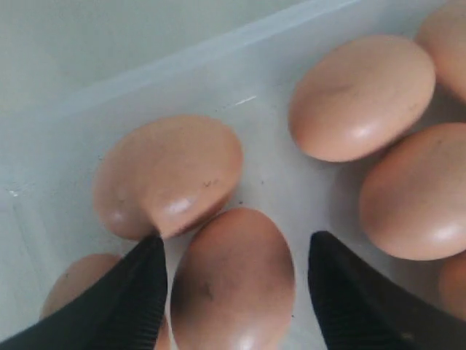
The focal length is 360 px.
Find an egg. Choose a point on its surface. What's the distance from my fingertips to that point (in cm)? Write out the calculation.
Where the fingertips would meet: pixel (236, 261), depth ≈ 12.0 cm
Egg: pixel (369, 89), depth ≈ 12.7 cm
Forward = object depth - fingertip depth = 12.7 - 12.0 = 0.7 cm
Right of the fingertips ≈ 4.7 cm
Down from the fingertips ≈ -5.9 cm
Distance = sqrt(forward^2 + right^2 + down^2) = sqrt(0.7^2 + 4.7^2 + (-5.9)^2) = 7.6 cm
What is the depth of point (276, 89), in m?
0.17
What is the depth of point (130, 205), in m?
0.12
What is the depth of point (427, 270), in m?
0.16
